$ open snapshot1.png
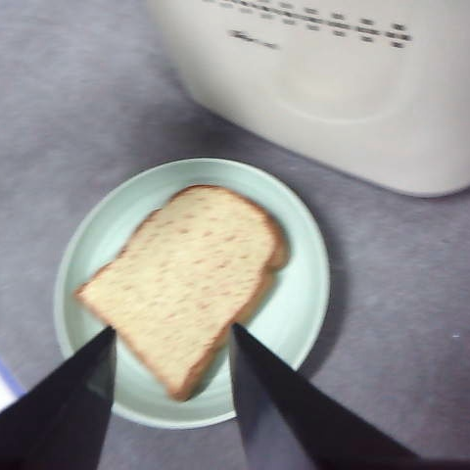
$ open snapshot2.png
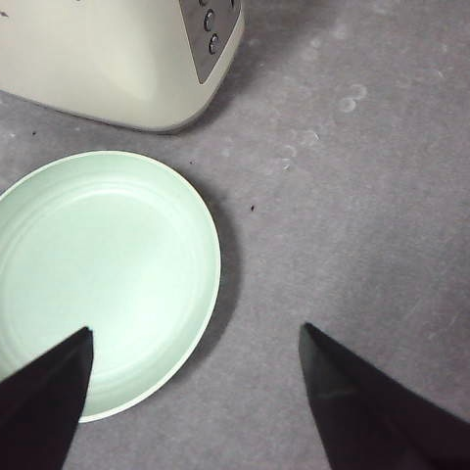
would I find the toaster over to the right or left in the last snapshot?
left
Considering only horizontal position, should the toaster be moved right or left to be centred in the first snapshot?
left
